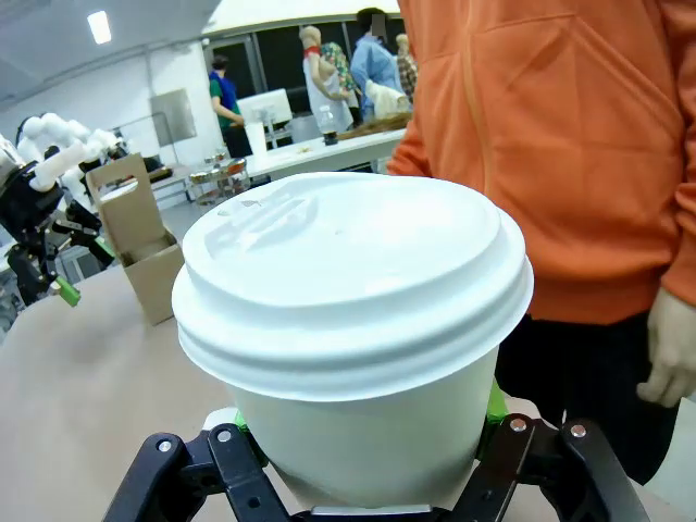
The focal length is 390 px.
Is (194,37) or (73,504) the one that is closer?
(73,504)

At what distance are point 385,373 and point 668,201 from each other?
1.040 ft

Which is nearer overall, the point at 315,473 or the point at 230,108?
the point at 315,473

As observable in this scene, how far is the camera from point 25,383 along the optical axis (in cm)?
40.7

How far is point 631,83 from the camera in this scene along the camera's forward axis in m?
0.23

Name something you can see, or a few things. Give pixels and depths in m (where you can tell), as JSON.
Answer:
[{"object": "cup", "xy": [360, 325]}, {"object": "carrier", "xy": [136, 234], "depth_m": 0.540}]

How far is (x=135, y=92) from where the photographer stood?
5.04m

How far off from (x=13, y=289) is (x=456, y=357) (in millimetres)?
2655

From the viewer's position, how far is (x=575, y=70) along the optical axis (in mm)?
245

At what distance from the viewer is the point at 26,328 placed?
0.57m

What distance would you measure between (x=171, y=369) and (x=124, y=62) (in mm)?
6353

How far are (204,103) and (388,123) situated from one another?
191.20 inches

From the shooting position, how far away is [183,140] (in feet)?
18.53

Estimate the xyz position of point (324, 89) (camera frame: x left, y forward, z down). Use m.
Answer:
(0.179, 2.782, -1.347)

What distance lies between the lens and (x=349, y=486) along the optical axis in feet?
0.31

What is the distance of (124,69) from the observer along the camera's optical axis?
4.83m

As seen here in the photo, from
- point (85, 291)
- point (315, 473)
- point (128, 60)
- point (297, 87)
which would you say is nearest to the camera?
point (315, 473)

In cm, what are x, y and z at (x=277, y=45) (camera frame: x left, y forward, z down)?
(116.9, 579.6, -370.6)
